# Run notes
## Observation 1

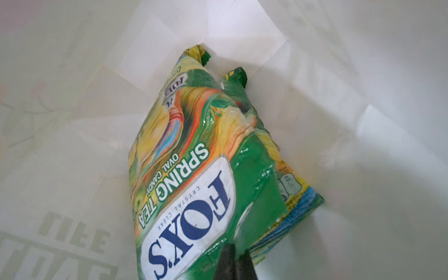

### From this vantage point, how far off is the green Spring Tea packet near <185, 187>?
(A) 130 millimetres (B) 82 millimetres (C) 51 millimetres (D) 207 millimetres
A

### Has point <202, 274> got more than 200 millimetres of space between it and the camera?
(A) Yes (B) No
B

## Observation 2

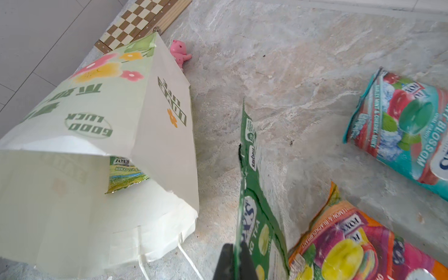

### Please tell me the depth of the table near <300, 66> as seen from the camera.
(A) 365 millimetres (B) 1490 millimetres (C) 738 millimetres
A

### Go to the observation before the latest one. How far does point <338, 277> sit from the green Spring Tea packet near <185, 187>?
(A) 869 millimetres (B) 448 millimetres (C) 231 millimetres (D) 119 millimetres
D

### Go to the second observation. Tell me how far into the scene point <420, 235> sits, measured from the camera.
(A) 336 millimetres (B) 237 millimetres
B

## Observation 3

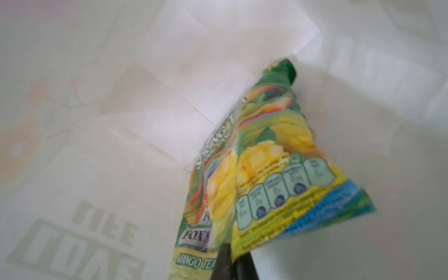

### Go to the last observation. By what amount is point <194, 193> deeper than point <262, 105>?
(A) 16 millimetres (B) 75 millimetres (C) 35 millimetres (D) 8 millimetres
C

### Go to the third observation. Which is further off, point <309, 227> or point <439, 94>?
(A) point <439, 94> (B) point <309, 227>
A

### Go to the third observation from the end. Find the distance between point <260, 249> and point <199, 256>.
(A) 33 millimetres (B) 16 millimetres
A

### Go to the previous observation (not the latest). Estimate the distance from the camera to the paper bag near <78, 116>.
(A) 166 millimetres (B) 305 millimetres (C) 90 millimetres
A

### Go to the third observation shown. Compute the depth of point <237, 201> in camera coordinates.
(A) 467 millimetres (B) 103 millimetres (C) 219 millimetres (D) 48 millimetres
B

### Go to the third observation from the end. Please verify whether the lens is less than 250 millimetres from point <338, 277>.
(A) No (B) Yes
B

